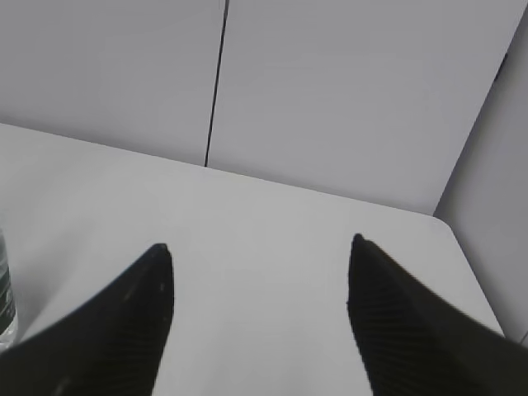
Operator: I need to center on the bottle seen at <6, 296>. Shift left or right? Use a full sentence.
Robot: With respect to the fingers, the bottle seen at <6, 296> is located on the left.
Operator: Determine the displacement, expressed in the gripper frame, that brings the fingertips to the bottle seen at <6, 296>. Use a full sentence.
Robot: In the end effector's own frame, reaching the bottle seen at <6, 296> takes a move of 19.2 cm left, 13.4 cm down and 15.2 cm forward.
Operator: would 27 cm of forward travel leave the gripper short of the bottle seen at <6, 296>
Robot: No.
